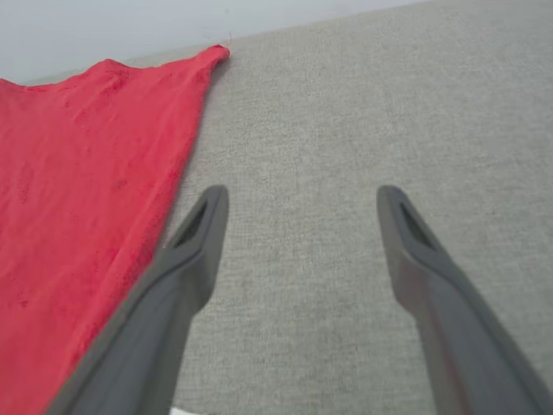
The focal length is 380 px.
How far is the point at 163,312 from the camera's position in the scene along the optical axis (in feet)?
0.243

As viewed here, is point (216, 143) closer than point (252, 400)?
No

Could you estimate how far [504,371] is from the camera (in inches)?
2.40

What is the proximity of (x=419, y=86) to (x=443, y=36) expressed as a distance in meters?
0.078

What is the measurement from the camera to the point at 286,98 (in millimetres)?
285

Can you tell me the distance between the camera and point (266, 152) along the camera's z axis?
0.252m

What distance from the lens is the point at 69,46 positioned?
0.572 metres

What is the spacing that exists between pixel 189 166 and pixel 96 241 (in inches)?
2.84

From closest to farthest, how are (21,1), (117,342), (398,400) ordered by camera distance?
(117,342), (398,400), (21,1)

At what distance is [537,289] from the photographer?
169mm

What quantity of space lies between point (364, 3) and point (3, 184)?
47.8cm

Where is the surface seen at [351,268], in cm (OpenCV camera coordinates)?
(3.8, 3.0, 19.3)

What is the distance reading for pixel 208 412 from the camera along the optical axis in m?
0.172

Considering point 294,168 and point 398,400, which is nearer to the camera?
point 398,400

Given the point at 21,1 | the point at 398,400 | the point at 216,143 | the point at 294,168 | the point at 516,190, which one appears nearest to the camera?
the point at 398,400

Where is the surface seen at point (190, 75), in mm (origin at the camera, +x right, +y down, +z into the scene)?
(-74, -114, 323)

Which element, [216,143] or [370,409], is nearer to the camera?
[370,409]

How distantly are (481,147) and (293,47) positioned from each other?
0.198 meters

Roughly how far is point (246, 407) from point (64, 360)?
0.091m

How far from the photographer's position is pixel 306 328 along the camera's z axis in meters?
0.182

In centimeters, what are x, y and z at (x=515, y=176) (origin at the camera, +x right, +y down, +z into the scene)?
(13.4, -1.7, 20.4)

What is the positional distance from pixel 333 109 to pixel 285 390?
0.592 ft

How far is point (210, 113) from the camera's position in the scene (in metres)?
0.293
